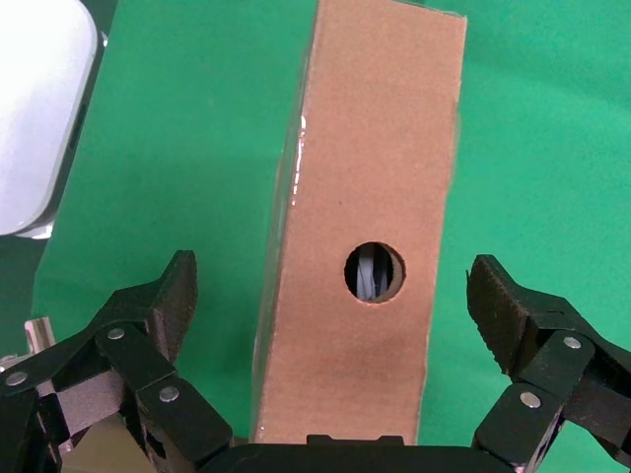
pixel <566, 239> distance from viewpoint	39 cm
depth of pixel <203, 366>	37 cm
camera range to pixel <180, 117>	38 cm
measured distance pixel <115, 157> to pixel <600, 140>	44 cm
